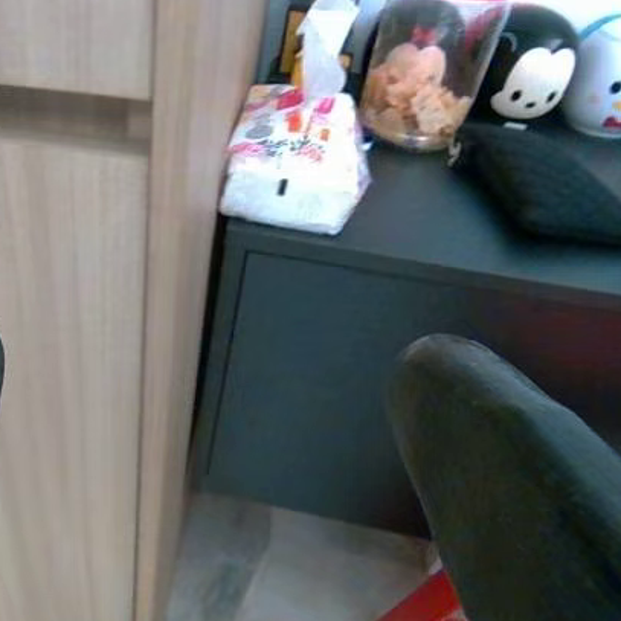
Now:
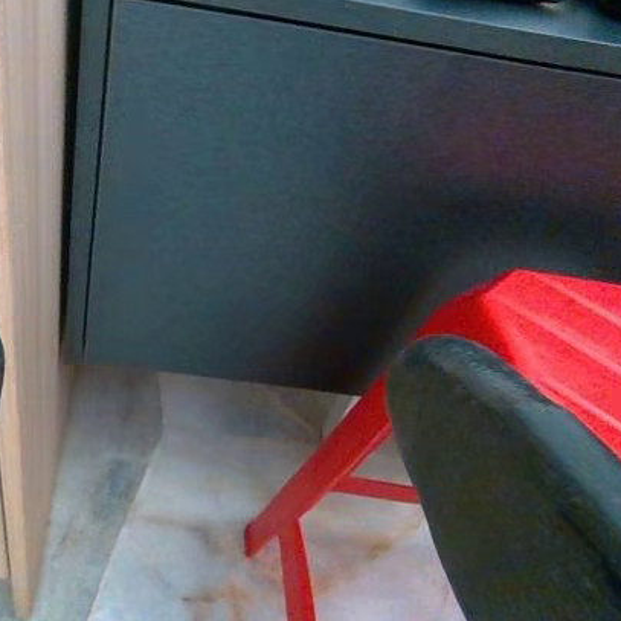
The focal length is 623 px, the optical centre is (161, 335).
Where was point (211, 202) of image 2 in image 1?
[318, 388]
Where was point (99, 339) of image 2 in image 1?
[219, 477]
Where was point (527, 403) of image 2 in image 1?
on the gripper
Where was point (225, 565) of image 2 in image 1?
out of view
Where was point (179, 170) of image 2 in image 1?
[292, 365]
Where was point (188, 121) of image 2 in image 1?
[301, 333]
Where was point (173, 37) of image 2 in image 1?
[290, 280]
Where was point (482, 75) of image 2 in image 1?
[556, 317]
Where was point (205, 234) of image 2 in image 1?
[313, 410]
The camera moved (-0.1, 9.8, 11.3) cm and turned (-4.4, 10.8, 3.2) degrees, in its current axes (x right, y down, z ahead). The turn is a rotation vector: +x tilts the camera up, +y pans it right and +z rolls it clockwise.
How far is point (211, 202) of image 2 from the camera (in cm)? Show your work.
Same point in image 1: (318, 388)
Lens distortion: small
Corrected for the turn = (318, 388) rotated by (4.4, -10.8, -3.2) degrees = (198, 334)
Shift in y = 334 - 202 = 132 px
Pixels from centre = 334 - 335 = -1 px
Depth = (focal length × move down - pixels from centre × move ahead) / shift = (623 × 9.8 - (-1) × 11.3) / 132 = (6105.4 - (-11.3)) / 132 = 6116.7 / 132 = 46.3 cm
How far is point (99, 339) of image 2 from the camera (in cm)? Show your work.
Same point in image 1: (219, 477)
Lens distortion: small
Corrected for the turn = (219, 477) rotated by (4.4, -10.8, -3.2) degrees = (108, 427)
Shift in y = 427 - 339 = 88 px
Pixels from centre = 427 - 335 = 92 px
Depth = (focal length × move down - pixels from centre × move ahead) / shift = (623 × 9.8 - 92 × 11.3) / 88 = (6105.4 - 1039.6) / 88 = 5065.8 / 88 = 57.6 cm
